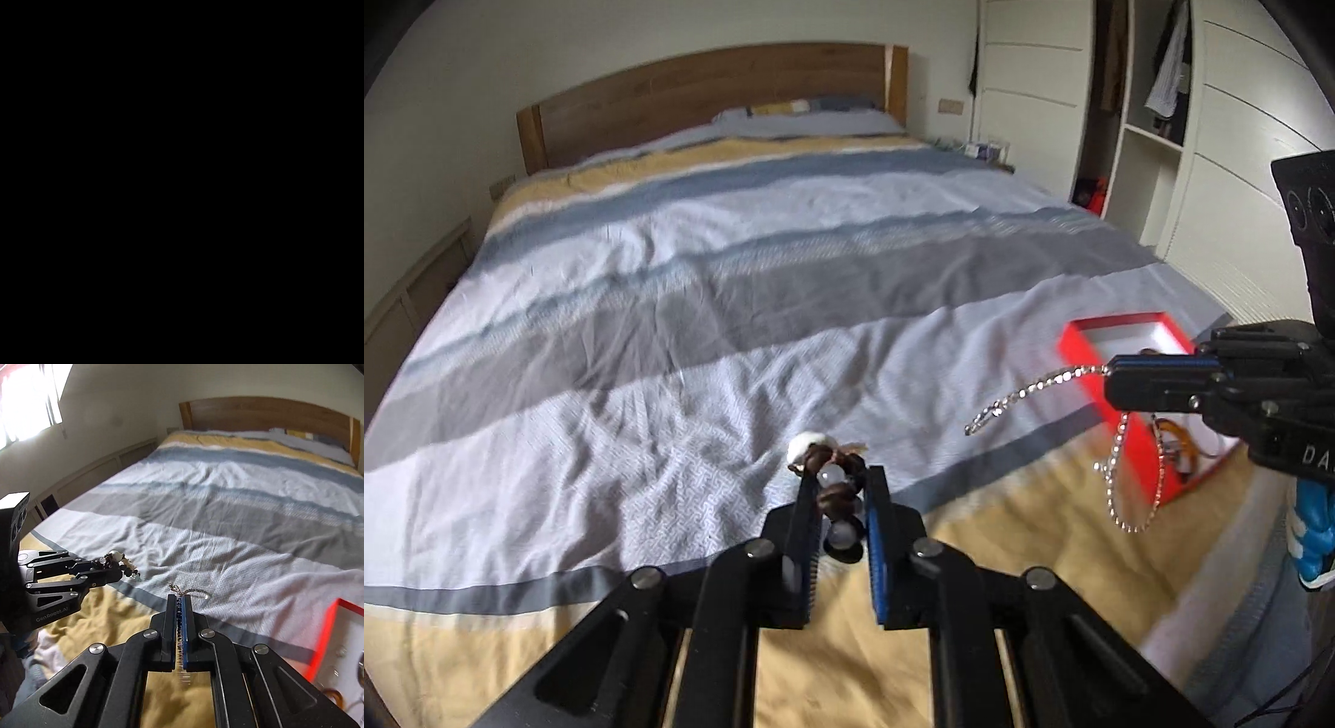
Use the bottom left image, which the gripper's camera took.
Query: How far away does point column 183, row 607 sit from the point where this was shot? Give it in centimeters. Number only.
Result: 10.4
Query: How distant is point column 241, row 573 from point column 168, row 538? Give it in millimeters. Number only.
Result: 182
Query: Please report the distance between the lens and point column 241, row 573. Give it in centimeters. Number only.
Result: 29.0
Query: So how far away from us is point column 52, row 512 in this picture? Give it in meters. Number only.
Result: 1.128
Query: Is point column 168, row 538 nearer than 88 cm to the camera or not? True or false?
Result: true
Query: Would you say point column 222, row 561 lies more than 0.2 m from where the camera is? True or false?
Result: true
